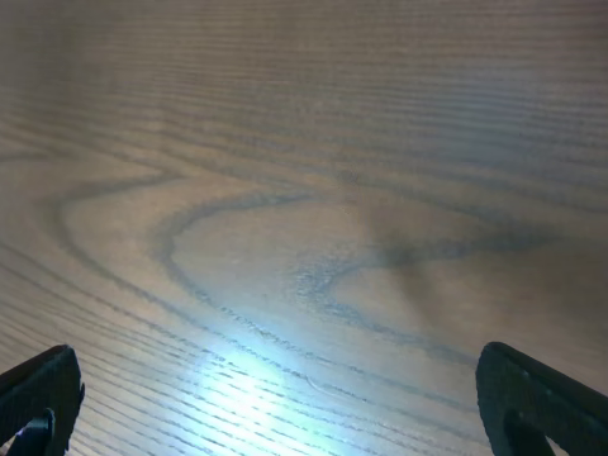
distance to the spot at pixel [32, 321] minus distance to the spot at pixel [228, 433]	5 cm
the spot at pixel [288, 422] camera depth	20 cm
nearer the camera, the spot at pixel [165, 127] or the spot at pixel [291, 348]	The spot at pixel [291, 348]
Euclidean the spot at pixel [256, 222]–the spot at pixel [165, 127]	9 cm
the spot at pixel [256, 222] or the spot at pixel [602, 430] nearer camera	The spot at pixel [602, 430]
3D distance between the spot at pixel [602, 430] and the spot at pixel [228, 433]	19 cm
